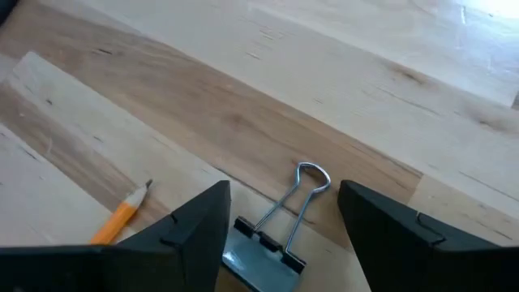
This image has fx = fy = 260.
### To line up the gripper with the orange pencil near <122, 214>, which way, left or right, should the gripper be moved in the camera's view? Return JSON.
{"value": "left"}

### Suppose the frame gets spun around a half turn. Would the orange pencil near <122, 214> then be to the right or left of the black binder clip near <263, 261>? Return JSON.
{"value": "right"}

